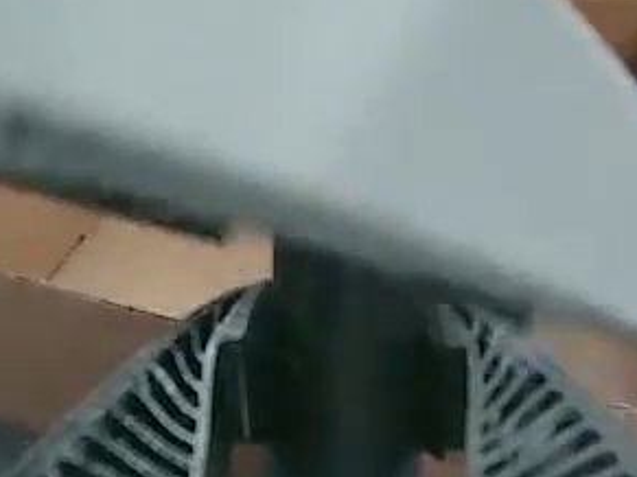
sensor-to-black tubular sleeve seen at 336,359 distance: 11.5 cm.
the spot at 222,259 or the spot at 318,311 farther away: The spot at 222,259.
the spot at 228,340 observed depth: 11.5 cm.
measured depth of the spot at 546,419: 10.0 cm.
